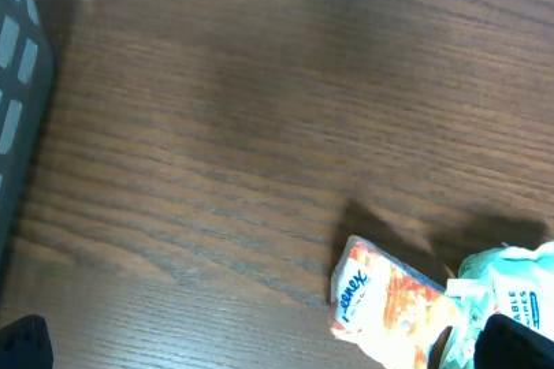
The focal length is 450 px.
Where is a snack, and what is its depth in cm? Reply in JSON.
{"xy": [397, 312], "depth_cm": 21.6}
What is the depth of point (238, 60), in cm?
26.9
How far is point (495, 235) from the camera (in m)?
0.261
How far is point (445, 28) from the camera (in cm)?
27.4
